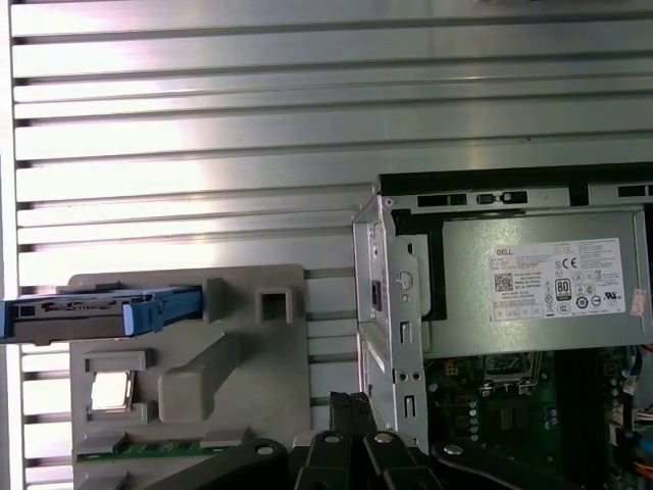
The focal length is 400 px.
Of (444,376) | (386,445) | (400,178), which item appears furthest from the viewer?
(444,376)

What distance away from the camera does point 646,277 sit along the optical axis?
22.6cm

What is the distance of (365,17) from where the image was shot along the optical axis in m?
0.387

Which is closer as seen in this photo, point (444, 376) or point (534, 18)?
point (444, 376)

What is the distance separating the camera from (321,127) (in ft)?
1.261

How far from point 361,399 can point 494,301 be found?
0.105 metres

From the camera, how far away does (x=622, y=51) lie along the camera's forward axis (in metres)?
0.394

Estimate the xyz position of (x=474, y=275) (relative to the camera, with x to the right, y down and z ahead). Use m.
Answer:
(0.082, 0.014, 0.224)

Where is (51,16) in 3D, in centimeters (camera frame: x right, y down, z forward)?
(-26.3, -22.2, 38.2)

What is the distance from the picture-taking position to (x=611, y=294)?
22.6cm

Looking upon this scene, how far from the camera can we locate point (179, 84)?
1.254 feet

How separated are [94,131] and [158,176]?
0.248ft

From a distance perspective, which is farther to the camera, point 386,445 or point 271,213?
point 271,213

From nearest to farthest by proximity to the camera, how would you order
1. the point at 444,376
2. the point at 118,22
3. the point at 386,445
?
the point at 386,445, the point at 444,376, the point at 118,22

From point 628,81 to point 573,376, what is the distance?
0.957 feet

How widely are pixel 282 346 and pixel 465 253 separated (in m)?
0.208

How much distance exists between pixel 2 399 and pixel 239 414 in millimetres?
221

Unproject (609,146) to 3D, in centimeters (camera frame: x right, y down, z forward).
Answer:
(27.7, -10.1, 39.1)

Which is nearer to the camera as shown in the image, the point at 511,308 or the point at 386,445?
the point at 386,445

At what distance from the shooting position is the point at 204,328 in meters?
0.369

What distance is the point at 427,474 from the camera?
0.090m

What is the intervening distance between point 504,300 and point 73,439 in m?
0.384

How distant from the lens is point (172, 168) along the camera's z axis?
0.380m
